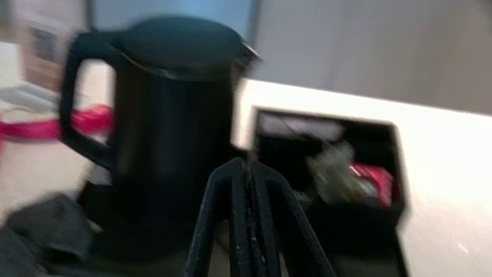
Operator: Grasp planning: width of the matte black kettle?
Robot: 17.0 centimetres
Operator: Work out how far the matte black kettle is from the camera's viewpoint.
Robot: 45.5 centimetres
